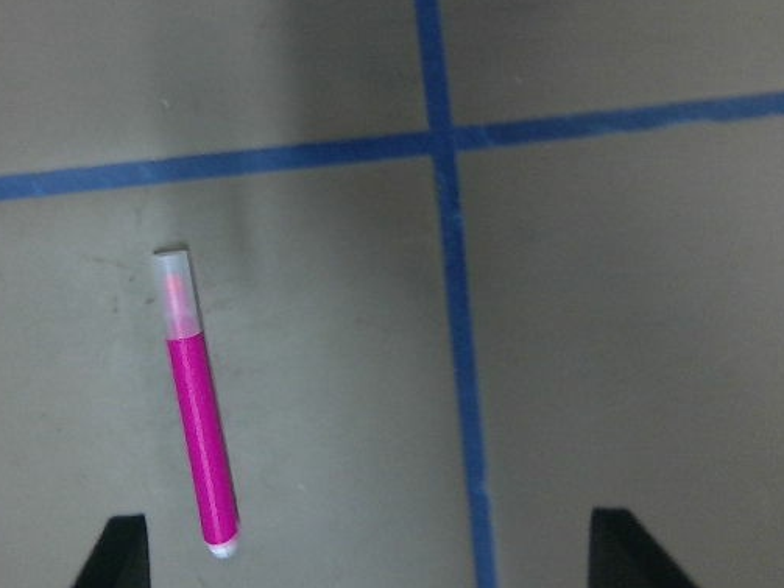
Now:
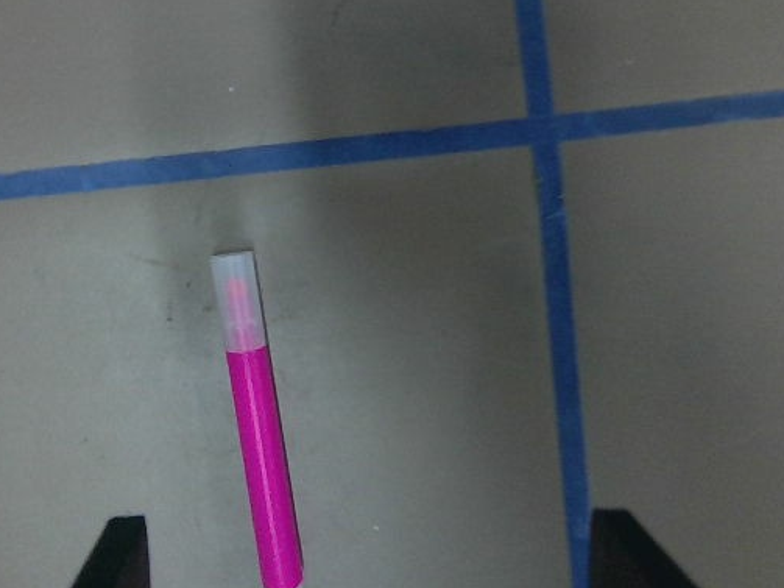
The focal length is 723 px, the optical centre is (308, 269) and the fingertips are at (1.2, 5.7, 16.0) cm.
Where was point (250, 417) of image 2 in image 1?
[189, 396]
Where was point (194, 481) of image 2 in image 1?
[141, 449]
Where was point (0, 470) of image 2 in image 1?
out of view
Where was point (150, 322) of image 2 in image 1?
[98, 312]
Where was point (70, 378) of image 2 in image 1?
[28, 360]
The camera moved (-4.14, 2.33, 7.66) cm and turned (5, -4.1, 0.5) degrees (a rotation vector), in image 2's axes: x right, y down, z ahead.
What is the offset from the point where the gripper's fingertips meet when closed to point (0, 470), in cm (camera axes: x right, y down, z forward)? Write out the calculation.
Same point in image 1: out of view, so can't triangulate
Depth: about 27.4 cm
Right of the camera = (x - centre x) * depth / focal length = (0 - 308) * 27.4 / 723 = -11.7 cm
Down from the camera = (y - centre y) * depth / focal length = (470 - 269) * 27.4 / 723 = 7.6 cm
From the fingertips = (right, down, depth) - fingertips = (-11.7, 7.6, 27.4) - (1.2, 5.7, 16.0) = (-12.9, 1.9, 11.4) cm
Between the fingers? no
